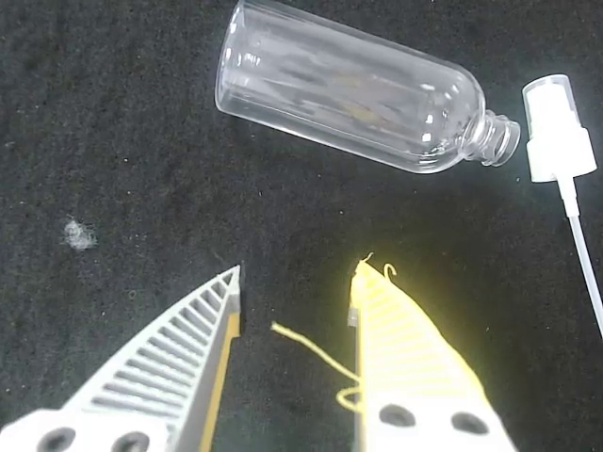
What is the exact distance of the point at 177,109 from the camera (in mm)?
175

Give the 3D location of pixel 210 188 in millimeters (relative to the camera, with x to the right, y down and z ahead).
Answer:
(-33, -13, 174)

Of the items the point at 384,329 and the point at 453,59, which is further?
the point at 453,59

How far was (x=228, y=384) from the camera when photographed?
0.552 feet

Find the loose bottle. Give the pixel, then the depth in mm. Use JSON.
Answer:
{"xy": [349, 99], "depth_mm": 155}

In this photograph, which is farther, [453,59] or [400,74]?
[453,59]

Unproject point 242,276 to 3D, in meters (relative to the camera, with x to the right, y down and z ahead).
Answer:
(-0.019, 0.022, 0.170)

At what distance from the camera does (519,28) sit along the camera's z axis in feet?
0.651

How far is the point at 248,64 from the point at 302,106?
2.4 cm

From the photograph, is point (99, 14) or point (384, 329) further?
point (99, 14)

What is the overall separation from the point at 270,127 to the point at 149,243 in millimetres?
68

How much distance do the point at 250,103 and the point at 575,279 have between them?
158 millimetres

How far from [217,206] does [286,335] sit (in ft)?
0.195

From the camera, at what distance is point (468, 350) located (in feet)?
0.589

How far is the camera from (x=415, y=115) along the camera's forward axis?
157mm

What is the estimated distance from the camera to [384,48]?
0.156m

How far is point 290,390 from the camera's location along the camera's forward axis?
0.559 feet

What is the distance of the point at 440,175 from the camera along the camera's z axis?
0.612 feet
